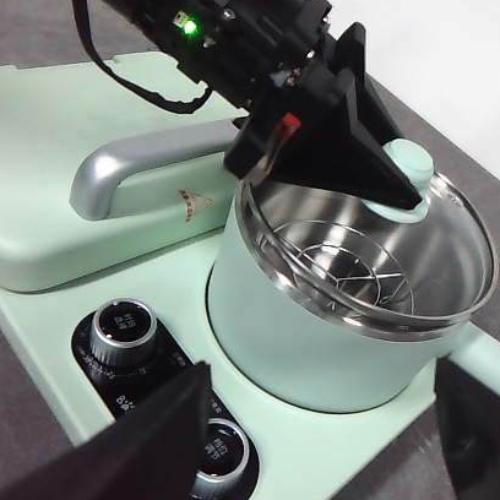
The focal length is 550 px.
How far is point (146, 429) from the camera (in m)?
0.09
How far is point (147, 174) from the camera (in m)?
0.34
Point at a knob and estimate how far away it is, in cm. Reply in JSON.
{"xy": [123, 332], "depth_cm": 29.3}
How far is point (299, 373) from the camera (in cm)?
29.8
